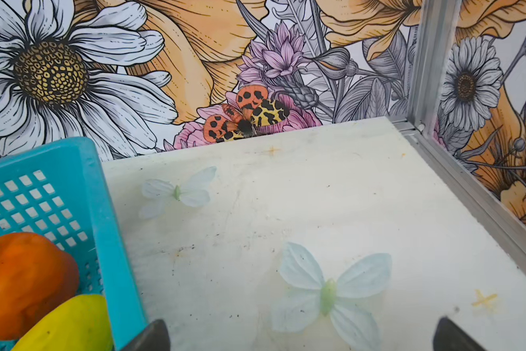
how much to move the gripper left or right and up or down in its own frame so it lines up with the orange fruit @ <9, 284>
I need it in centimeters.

20.5 left, 5.8 down

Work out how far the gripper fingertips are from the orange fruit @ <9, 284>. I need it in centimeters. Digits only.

22.7

